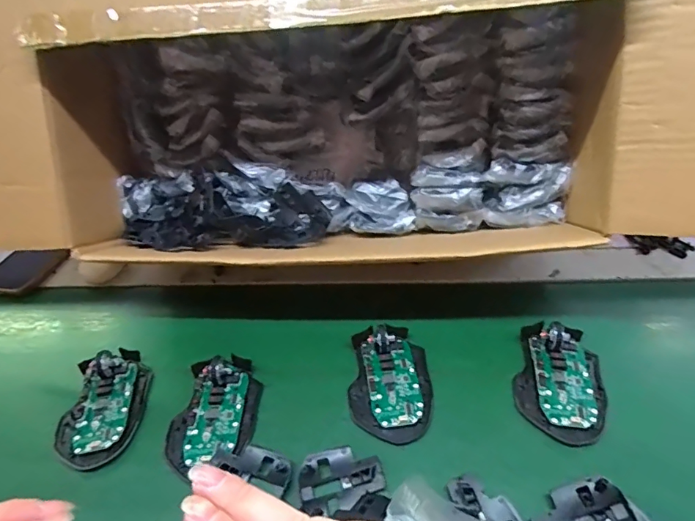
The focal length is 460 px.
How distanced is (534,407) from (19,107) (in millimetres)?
599

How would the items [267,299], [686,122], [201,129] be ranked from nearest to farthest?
[686,122] < [201,129] < [267,299]

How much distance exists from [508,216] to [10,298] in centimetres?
63.2

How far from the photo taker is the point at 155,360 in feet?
1.584

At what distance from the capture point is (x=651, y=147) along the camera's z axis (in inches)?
13.91

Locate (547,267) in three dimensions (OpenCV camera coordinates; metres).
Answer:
(0.228, 0.008, 0.523)

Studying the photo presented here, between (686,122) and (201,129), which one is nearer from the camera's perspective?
(686,122)

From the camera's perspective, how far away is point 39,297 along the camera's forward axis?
1.994ft

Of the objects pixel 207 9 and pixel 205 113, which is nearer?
pixel 207 9

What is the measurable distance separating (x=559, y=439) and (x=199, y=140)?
18.18 inches

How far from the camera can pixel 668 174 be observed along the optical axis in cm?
35.3

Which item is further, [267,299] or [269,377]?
[267,299]

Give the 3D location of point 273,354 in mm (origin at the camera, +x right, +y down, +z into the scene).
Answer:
(-76, 96, 470)

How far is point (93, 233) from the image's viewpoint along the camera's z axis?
509 mm

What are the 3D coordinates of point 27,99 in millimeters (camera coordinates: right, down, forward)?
(-336, -169, 484)

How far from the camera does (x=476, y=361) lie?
0.439m

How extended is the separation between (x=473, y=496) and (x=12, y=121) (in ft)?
1.934

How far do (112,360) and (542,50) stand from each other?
1.717ft

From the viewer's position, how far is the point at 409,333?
464mm

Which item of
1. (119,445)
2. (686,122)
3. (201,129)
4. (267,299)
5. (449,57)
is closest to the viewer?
(686,122)

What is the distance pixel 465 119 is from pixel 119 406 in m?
0.439

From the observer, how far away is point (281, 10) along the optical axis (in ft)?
1.152

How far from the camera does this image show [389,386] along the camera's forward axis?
1.377 feet
